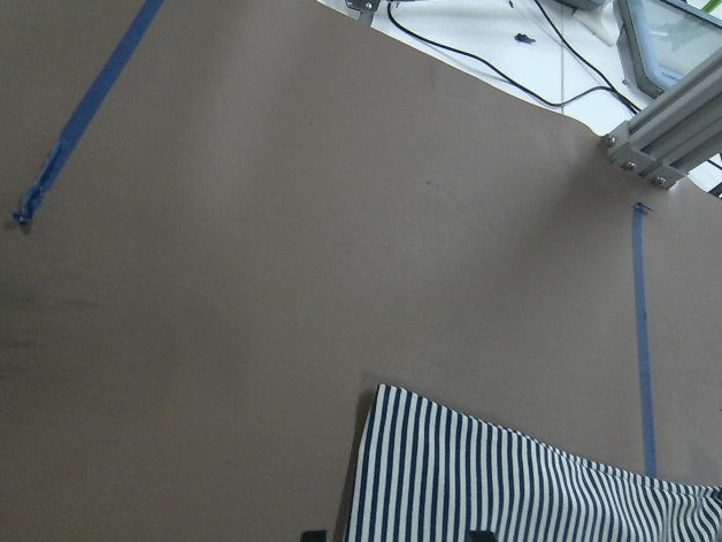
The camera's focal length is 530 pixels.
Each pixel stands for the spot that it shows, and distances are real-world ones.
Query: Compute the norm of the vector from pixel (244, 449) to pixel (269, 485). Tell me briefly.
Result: 2.1 cm
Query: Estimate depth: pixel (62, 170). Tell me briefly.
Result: Maybe 28.3 cm.
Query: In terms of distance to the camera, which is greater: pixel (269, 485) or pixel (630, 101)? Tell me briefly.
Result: Pixel (630, 101) is the more distant one.
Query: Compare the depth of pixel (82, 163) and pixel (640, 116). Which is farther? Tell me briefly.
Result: Pixel (640, 116).
